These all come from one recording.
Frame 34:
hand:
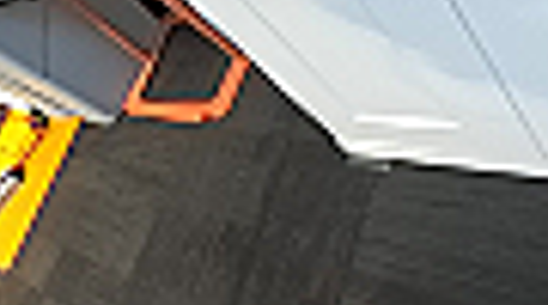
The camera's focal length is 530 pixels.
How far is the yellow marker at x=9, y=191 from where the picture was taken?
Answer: Approximately 1.85 m
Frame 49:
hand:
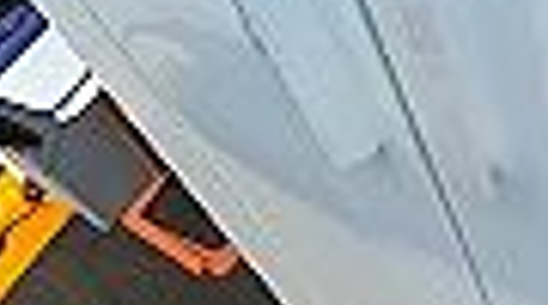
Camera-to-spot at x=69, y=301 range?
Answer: Approximately 1.51 m
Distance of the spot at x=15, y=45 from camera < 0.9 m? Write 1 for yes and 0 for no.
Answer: 0
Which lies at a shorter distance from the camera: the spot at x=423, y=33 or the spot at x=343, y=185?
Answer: The spot at x=423, y=33
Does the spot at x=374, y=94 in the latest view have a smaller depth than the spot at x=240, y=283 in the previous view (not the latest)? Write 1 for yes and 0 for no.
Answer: 1
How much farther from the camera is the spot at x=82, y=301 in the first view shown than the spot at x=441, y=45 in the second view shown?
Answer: 1.24 m
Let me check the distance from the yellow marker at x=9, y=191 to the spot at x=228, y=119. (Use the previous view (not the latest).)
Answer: Approximately 0.97 m
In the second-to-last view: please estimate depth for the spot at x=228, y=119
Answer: Approximately 1.45 m
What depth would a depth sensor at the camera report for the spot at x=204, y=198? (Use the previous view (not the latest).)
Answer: Approximately 1.40 m
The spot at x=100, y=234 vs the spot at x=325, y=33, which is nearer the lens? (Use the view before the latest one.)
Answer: The spot at x=325, y=33
